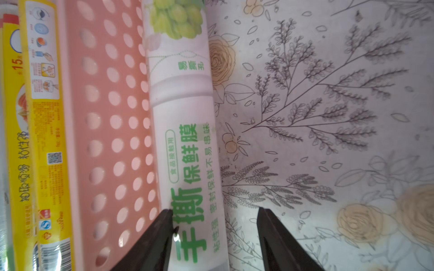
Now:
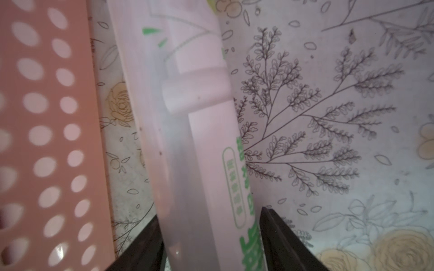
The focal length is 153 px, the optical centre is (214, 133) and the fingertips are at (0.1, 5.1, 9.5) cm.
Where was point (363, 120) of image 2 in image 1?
[376, 83]
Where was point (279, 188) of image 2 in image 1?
[301, 148]
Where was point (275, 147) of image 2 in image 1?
[296, 113]
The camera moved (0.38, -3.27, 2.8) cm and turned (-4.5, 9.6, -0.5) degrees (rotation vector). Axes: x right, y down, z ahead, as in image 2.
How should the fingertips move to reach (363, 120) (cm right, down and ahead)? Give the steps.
Match in image 1: (376, 83)
Lens distortion: small
With the camera's turn undone = (376, 83) rotated by (4.5, -9.6, 0.5) degrees = (333, 79)
Shift in y = 79 - 120 = -41 px
Pixels from centre = 79 - 133 = -54 px
Depth = (focal length * move down - pixels from centre * move ahead) / shift = (153 * (-3.27) - (-54) * 2.8) / (-41) = (-500.31 - (-151.2)) / (-41) = -349.11 / (-41) = 8.5 cm
Right of the camera = (x - centre x) * depth / focal length = (363 - 214) * 8.5 / 153 = 8.3 cm
Down from the camera = (y - centre y) * depth / focal length = (120 - 133) * 8.5 / 153 = -0.7 cm
Offset = (right, down, depth) - fingertips = (8.3, -0.7, 8.5) - (0.1, 5.1, 9.5) = (8.2, -5.8, -1.0) cm
Between the fingers? no
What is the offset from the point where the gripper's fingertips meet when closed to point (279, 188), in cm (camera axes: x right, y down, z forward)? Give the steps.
Match in image 1: (301, 148)
Lens distortion: small
With the camera's turn undone = (301, 148) rotated by (4.5, -9.6, 0.5) degrees = (269, 136)
Shift in y = 136 - 188 = -52 px
Pixels from centre = 136 - 133 = 3 px
Depth = (focal length * move down - pixels from centre * move ahead) / shift = (153 * (-3.27) - 3 * 2.8) / (-52) = (-500.31 - 8.4) / (-52) = -508.71 / (-52) = 9.8 cm
Right of the camera: about 4.2 cm
Down from the camera: about 3.3 cm
Offset = (right, down, depth) - fingertips = (4.2, 3.3, 9.8) - (0.1, 5.1, 9.5) = (4.1, -1.8, 0.3) cm
Between the fingers? maybe
